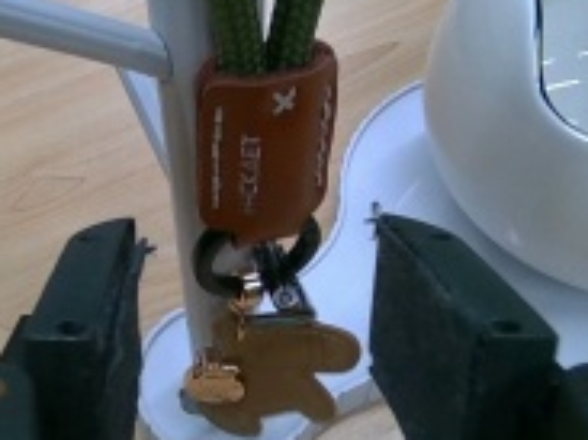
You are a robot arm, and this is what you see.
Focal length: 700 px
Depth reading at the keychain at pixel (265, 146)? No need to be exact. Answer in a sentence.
I'd estimate 0.12 meters.
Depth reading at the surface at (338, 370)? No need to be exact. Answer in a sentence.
I'd estimate 0.17 meters.
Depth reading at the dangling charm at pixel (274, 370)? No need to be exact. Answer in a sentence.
I'd estimate 0.17 meters.
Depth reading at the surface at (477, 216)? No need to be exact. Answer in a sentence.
I'd estimate 0.23 meters.
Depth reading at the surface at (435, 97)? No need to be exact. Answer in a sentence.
I'd estimate 0.23 meters.
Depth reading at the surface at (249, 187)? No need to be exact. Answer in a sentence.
I'd estimate 0.12 meters.
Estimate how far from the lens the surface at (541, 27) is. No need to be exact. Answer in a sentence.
I'd estimate 0.19 meters.
